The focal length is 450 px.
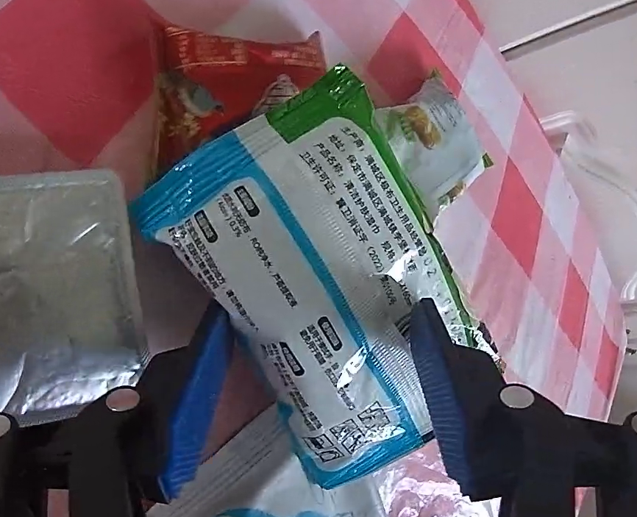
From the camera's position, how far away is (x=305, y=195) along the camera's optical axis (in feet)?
0.368

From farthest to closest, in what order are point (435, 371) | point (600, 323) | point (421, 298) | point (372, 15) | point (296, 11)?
point (600, 323), point (372, 15), point (296, 11), point (421, 298), point (435, 371)

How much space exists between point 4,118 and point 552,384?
0.332m

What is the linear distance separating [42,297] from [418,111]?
147 mm

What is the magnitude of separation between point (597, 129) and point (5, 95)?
35.9cm

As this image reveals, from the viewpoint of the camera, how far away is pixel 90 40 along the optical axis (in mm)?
112

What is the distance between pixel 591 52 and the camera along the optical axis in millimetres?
242

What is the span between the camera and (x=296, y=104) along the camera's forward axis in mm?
115

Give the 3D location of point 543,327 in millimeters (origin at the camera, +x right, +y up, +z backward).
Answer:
(147, -49, -271)

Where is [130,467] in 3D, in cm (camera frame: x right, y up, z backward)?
(-3.2, -3.7, -6.7)

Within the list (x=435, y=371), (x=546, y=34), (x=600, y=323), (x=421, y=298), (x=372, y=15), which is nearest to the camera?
(x=435, y=371)

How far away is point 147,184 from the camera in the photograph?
4.87 inches

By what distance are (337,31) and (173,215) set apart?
117mm

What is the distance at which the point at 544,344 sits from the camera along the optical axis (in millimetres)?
271

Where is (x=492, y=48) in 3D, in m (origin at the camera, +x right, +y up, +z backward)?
(0.118, 0.138, -0.265)

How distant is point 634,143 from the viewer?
0.277 meters

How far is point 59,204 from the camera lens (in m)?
0.100

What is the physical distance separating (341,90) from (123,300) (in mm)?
81

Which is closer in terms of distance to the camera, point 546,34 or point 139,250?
point 139,250

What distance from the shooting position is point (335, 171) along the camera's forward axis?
0.115 metres

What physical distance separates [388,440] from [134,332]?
0.253 ft

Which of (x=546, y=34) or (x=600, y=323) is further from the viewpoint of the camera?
(x=600, y=323)

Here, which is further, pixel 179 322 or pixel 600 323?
pixel 600 323
